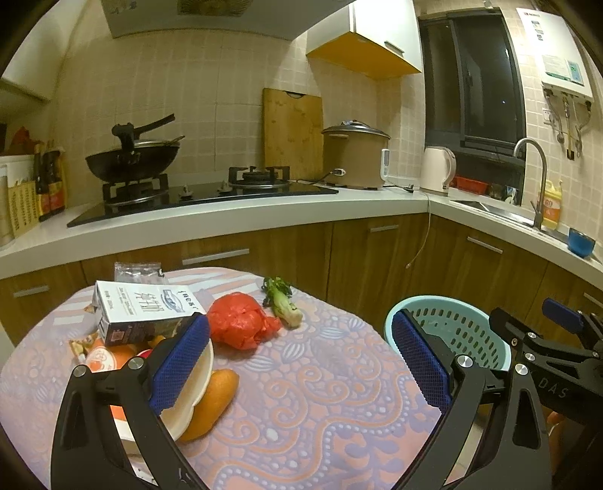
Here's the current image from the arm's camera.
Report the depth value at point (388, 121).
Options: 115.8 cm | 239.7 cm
115.8 cm
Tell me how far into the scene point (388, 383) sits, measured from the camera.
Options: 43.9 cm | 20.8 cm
20.8 cm
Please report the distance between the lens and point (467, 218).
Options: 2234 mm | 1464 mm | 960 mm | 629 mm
629 mm
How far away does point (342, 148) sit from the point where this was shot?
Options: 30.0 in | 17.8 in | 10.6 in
30.0 in
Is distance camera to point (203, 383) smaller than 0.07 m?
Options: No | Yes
No
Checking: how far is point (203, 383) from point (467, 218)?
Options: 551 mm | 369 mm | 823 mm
823 mm
